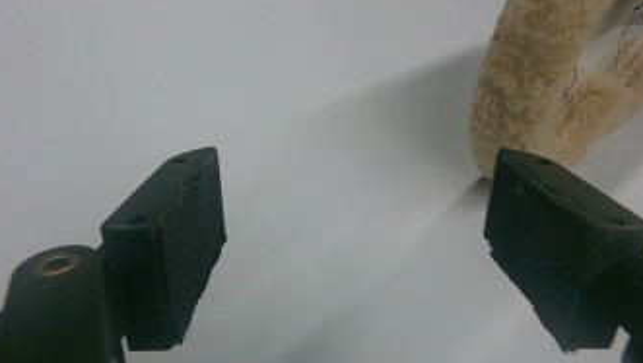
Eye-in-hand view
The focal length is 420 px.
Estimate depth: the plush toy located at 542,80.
Roughly 14.6 centimeters from the viewpoint.
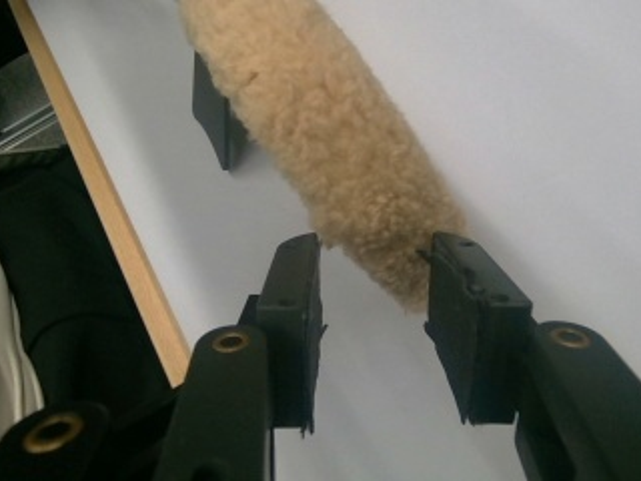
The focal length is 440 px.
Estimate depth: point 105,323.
Roughly 27.9 centimeters from the viewpoint.
